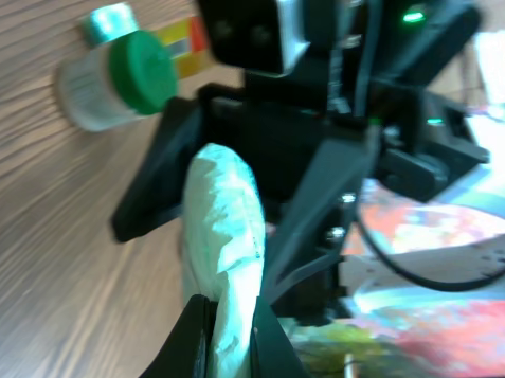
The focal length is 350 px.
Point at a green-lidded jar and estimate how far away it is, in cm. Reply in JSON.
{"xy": [118, 84], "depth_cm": 26.6}
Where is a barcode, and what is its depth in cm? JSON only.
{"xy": [179, 48], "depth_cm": 35.9}
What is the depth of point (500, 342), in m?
1.14
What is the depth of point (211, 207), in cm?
11.2
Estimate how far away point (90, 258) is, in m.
0.29
